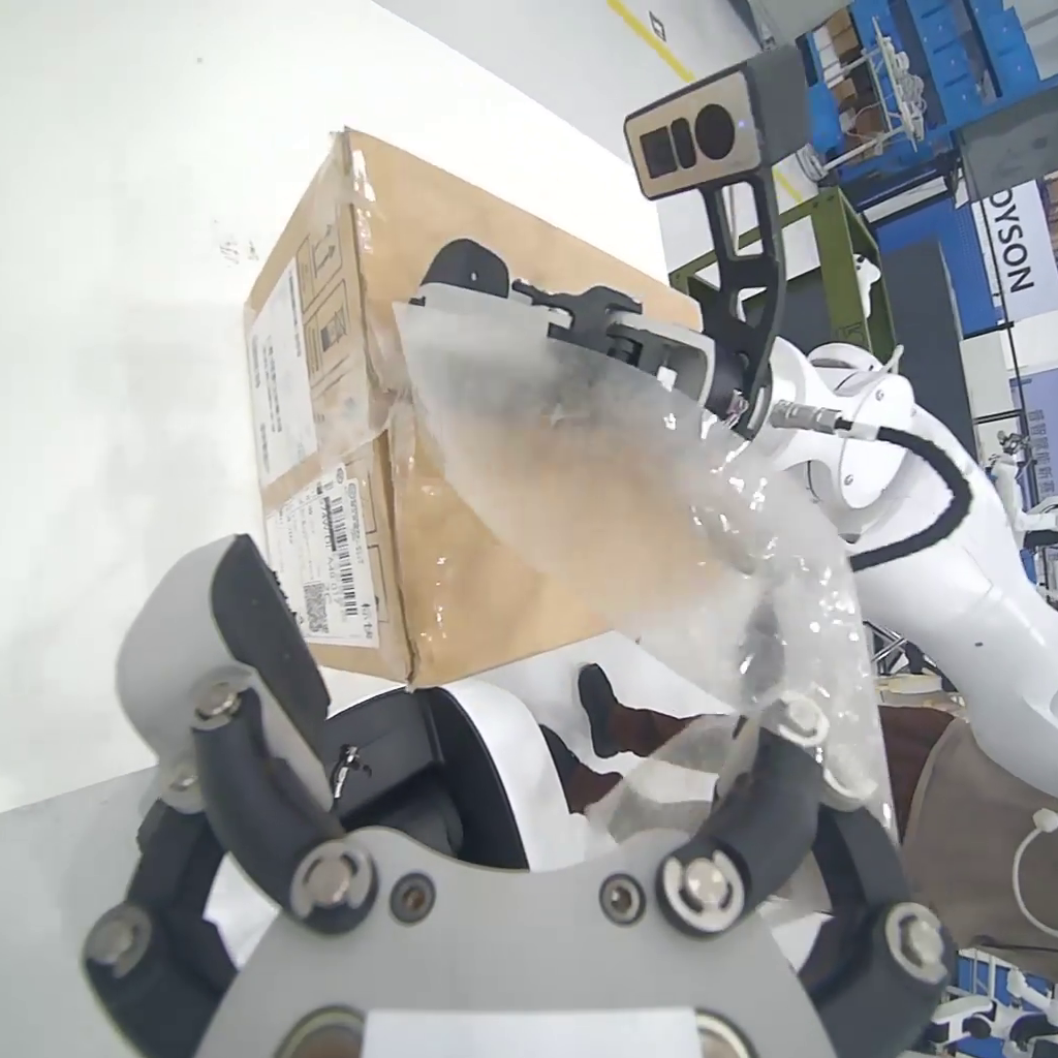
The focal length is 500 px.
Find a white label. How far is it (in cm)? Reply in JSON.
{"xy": [317, 532], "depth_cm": 25.0}
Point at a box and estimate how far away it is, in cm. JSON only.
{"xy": [396, 581], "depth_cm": 20.1}
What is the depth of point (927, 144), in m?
3.576
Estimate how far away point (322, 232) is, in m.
0.219
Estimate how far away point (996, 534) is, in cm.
29.7
